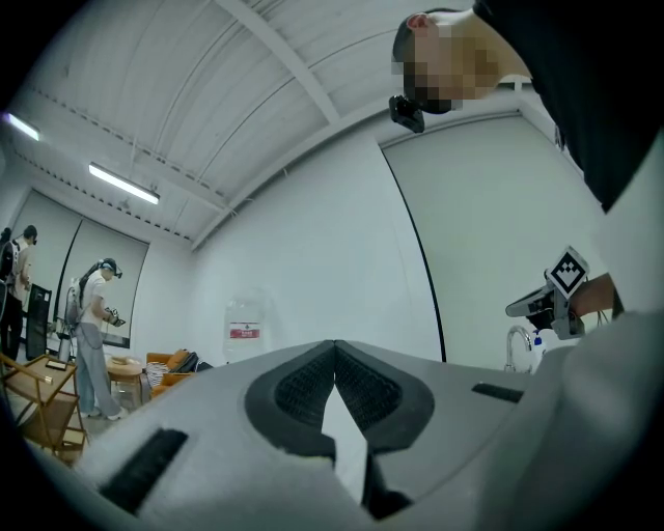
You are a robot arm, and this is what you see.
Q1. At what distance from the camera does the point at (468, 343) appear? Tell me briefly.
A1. About 549 mm.

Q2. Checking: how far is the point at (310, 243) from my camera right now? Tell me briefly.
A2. Depth: 1065 mm.

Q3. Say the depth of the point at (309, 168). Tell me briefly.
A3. 1422 mm or so.

